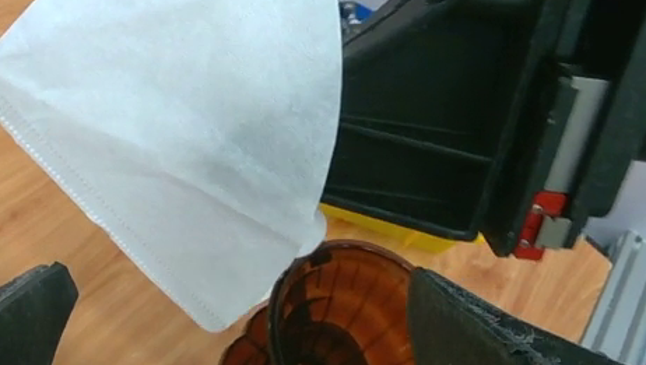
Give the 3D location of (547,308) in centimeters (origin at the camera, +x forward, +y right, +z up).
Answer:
(65.5, 22.8, -13.1)

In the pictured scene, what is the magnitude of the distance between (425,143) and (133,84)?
8.1 cm

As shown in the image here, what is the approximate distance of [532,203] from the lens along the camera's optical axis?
0.159 m

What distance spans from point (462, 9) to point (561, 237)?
62 mm

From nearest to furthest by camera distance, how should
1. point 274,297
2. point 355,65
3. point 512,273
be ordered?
point 355,65 → point 274,297 → point 512,273

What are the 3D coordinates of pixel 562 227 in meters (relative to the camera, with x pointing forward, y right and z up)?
(0.160, 0.059, -0.011)

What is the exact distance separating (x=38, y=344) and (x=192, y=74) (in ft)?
0.259

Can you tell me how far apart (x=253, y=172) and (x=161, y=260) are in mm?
42

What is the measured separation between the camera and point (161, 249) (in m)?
0.180

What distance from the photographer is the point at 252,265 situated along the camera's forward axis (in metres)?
0.183

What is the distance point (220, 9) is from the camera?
15.5cm

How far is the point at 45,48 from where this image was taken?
155 millimetres

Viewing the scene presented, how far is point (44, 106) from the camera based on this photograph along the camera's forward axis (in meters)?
0.160

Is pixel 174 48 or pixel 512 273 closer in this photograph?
pixel 174 48

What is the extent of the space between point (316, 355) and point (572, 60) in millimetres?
232

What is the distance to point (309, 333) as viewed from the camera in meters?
0.334

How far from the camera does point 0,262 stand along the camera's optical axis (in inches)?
16.52

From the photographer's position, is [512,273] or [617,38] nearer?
[617,38]

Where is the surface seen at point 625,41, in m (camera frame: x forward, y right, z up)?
(0.147, 0.067, 0.031)

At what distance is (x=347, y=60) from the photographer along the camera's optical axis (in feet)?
0.538

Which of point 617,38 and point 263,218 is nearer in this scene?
point 617,38

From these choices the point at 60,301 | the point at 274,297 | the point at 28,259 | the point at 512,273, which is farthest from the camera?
the point at 512,273

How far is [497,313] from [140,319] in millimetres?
381
